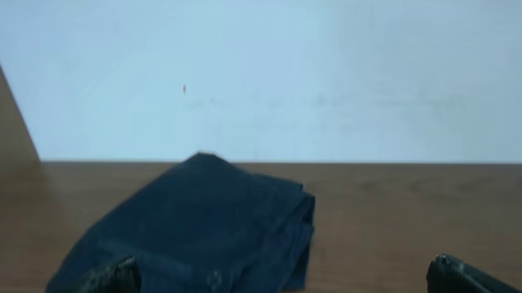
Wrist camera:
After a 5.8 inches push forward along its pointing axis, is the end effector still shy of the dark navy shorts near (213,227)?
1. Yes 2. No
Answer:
1
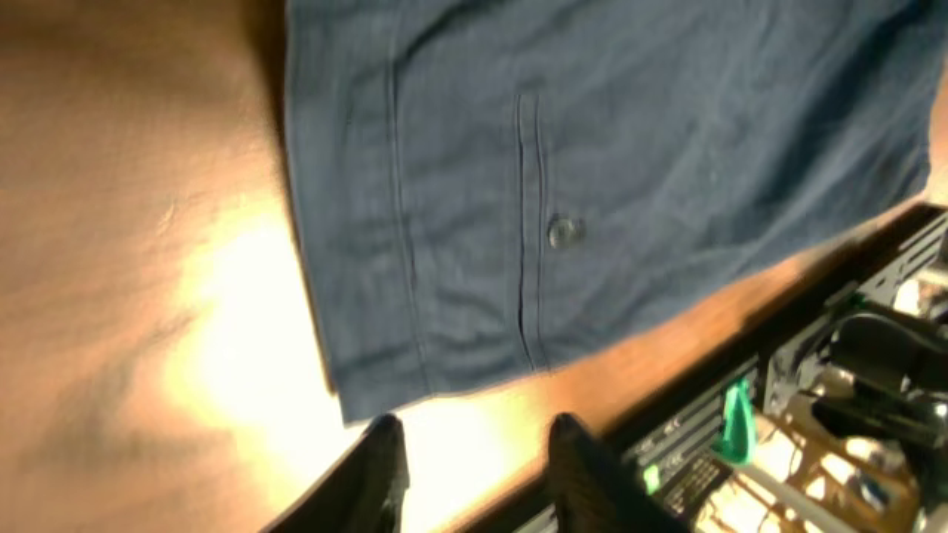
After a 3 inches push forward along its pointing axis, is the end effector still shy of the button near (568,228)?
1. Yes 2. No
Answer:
1
